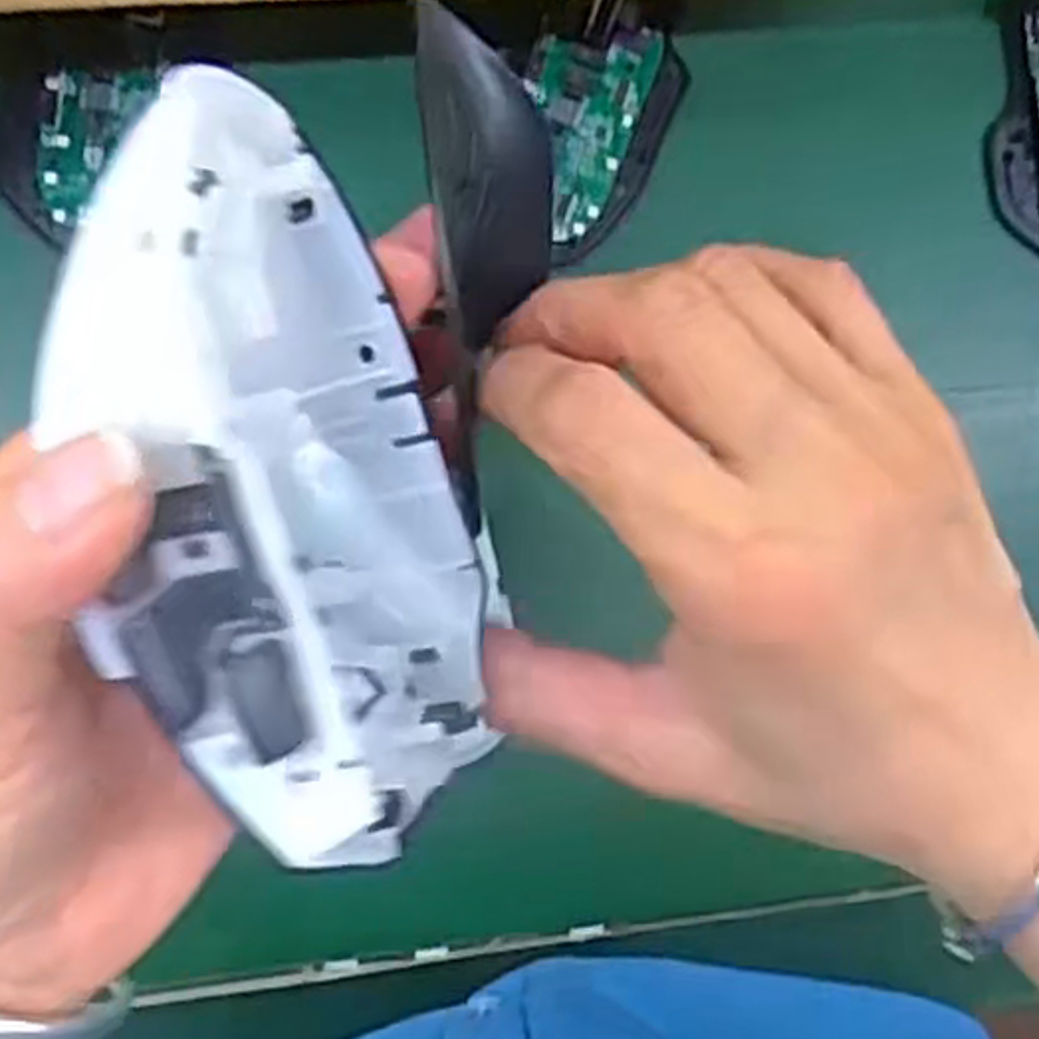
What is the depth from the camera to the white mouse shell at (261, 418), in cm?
20.1
